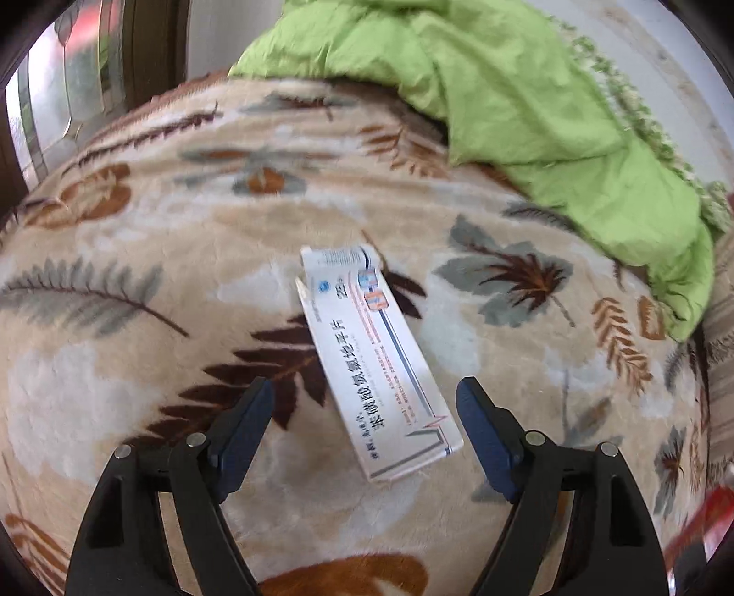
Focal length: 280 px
Tell me whether the white medicine box at pixel column 373, row 357 is closer to the camera than the surface at column 315, row 86. Write 1 for yes and 0 for no.
Answer: 1
Find how much deeper the surface at column 501, row 141 is than the surface at column 431, row 408 in this image. Tell me briefly.
Answer: That's about 13.9cm.
How much distance separates the camera from the leaf-patterned blanket at pixel column 138, row 237? Tell me briefly.
Answer: Approximately 14.9cm.
Looking at this photo, what's the depth of the surface at column 249, row 217? Tell me briefly.
Answer: I'd say 17.9cm.
